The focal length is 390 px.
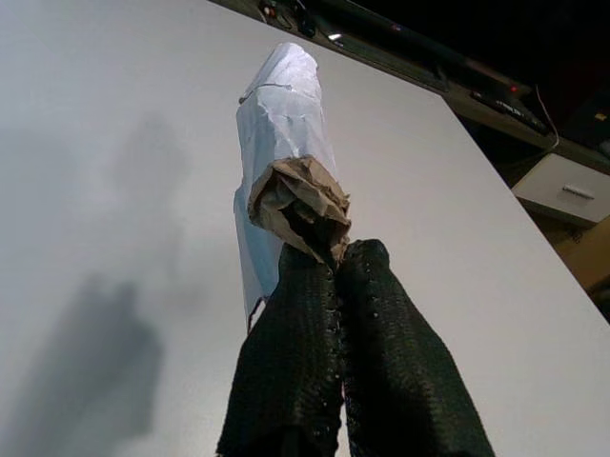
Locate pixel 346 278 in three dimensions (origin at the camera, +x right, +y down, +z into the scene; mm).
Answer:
(8, 11, 79)

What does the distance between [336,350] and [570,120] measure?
127.8cm

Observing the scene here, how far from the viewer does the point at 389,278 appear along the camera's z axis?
0.245 ft

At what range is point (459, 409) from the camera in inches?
2.25

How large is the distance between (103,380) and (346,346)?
13.6 centimetres

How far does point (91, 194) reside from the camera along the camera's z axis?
0.739 feet

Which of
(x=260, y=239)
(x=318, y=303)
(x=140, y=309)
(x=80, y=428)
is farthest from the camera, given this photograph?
(x=140, y=309)

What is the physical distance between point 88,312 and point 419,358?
0.168 m

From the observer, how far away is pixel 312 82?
0.489 feet

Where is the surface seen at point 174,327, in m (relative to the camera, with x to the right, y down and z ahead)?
(-0.065, 0.051, 0.191)

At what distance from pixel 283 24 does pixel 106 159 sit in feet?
2.413

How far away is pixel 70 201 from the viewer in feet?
0.710

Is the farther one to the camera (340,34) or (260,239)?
(340,34)

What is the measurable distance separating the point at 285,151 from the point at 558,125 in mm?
1226

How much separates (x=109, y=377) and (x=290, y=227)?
5.12 inches

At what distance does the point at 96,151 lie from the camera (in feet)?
0.816

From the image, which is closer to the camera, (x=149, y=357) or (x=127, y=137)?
(x=149, y=357)

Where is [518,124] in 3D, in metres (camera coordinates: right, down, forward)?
(0.579, -0.275, 1.041)

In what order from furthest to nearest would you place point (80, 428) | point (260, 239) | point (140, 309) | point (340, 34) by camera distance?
point (340, 34), point (140, 309), point (80, 428), point (260, 239)

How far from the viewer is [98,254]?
7.91 inches

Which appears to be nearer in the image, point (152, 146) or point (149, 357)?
point (149, 357)

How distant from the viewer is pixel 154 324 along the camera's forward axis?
18.8 centimetres

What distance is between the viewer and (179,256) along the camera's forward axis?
0.729 ft
